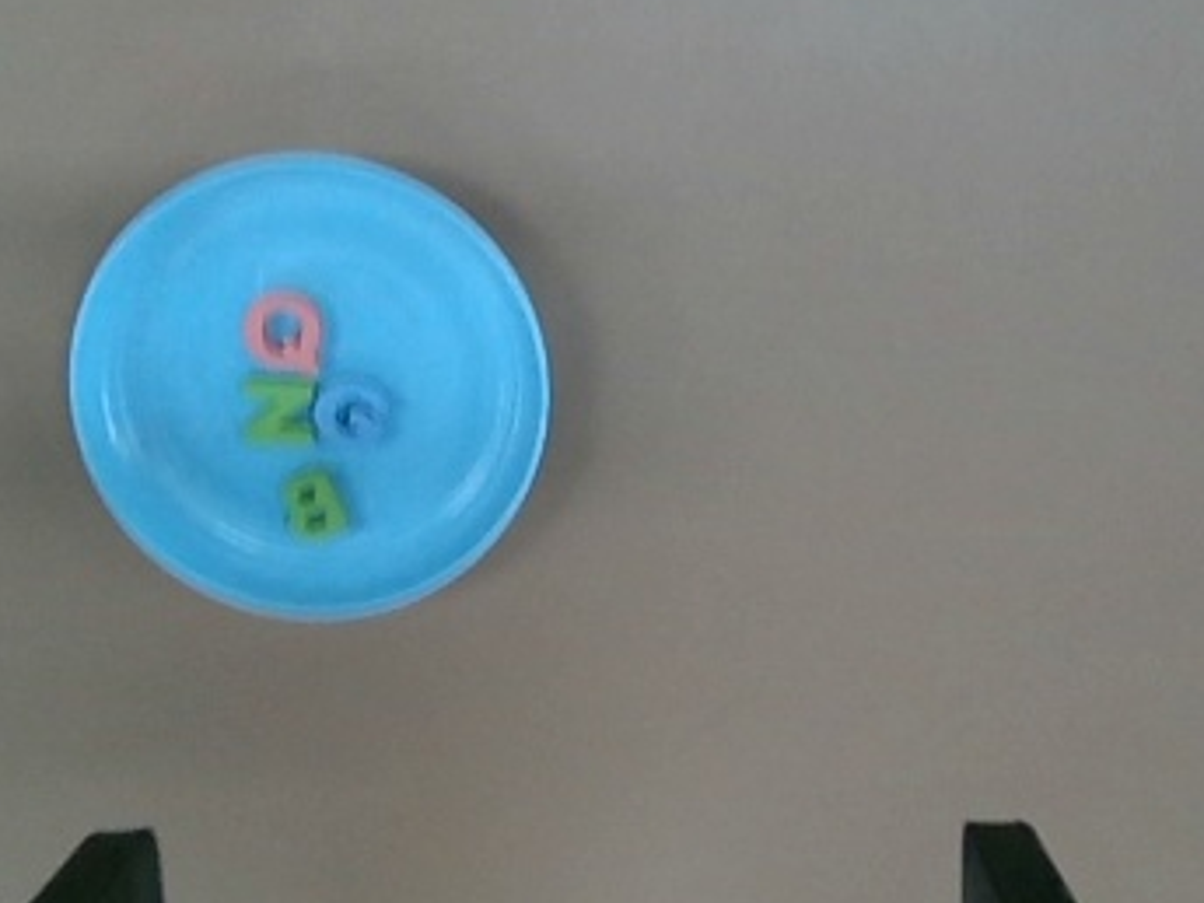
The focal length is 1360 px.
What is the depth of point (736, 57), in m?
0.564
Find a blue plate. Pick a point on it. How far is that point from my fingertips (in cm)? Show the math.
Where the fingertips would meet: at (563, 848), depth ~ 16.4 cm
Blue plate: at (155, 428), depth ~ 58.0 cm
Ahead = object depth - fingertip depth = 58.0 - 16.4 = 41.6 cm
Right of the fingertips ~ -20.2 cm
Down from the fingertips ~ -2.8 cm
Straight-line distance = sqrt(ahead**2 + right**2 + down**2) = sqrt(41.6**2 + (-20.2)**2 + (-2.8)**2) = 46.3 cm
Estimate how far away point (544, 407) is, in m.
0.570
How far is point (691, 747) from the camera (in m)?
0.631
